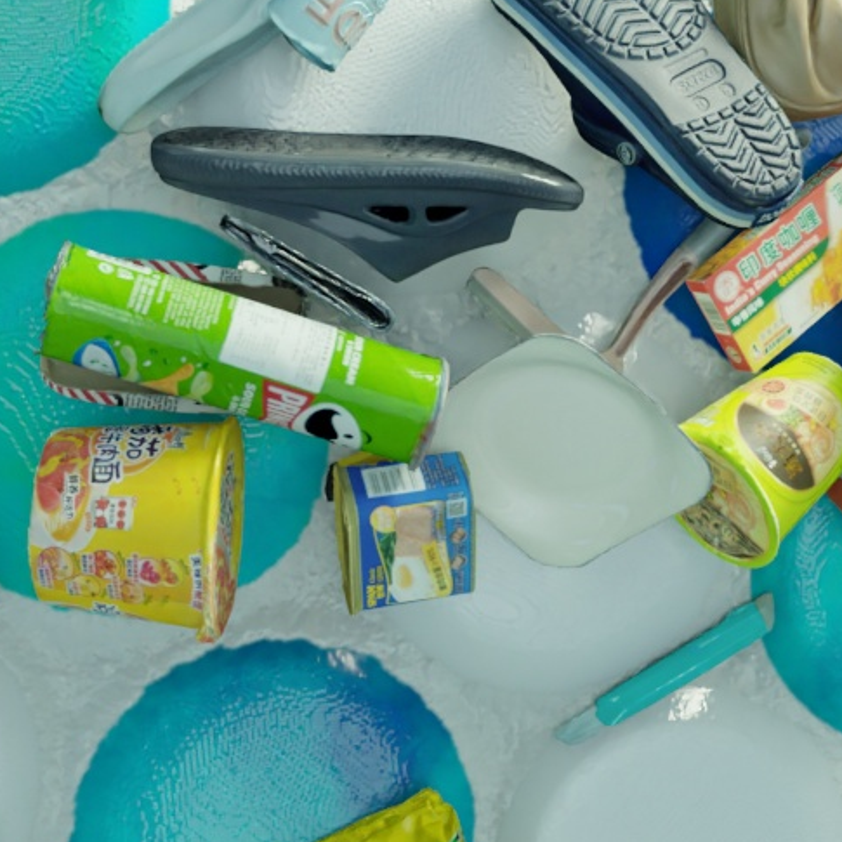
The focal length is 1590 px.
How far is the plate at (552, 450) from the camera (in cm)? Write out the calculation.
Endpoints: (493, 358), (632, 538)
True span ≈ 14.8 cm
Span in the image = √((632 - 493)² + (538 - 358)²) = 227 px
Distance = focal length · true span / span in the image = 1590 · 14.8 / 227 = 103.7 cm
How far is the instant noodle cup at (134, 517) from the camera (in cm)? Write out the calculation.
Endpoints: (208, 421), (208, 643)
True span ≈ 13.6 cm
Span in the image = 643 - 421 = 222 px
Distance = focal length · true span / span in the image = 1590 · 13.6 / 222 = 97.4 cm
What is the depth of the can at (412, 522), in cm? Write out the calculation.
Endpoints: (365, 458), (365, 610)
True span ≈ 9.8 cm
Span in the image = 610 - 458 = 152 px
Distance = focal length · true span / span in the image = 1590 · 9.8 / 152 = 102.5 cm
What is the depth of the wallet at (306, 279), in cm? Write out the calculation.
Endpoints: (219, 224), (392, 324)
True span ≈ 12.5 cm
Span in the image = √((392 - 219)² + (324 - 224)²) = 200 px
Distance = focal length · true span / span in the image = 1590 · 12.5 / 200 = 99.4 cm
